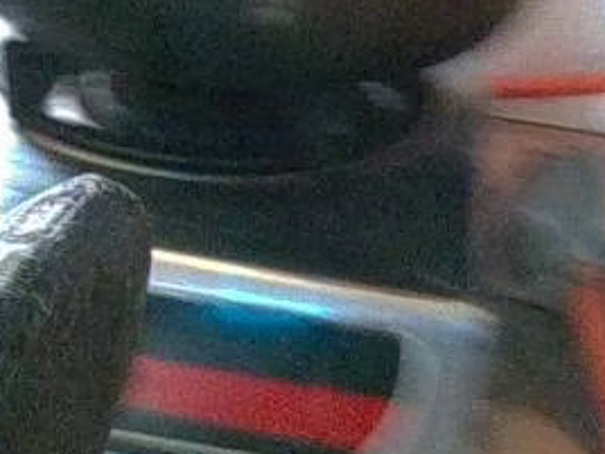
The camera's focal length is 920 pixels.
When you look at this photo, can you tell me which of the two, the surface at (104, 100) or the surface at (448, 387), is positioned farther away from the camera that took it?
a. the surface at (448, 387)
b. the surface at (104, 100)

b.

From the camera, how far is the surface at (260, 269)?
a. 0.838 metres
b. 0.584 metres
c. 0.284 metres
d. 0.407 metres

c.

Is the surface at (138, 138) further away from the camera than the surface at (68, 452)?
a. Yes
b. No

a.

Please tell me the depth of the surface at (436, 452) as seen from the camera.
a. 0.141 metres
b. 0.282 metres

b.

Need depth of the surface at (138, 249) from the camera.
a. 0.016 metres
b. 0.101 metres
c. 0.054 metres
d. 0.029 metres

b.

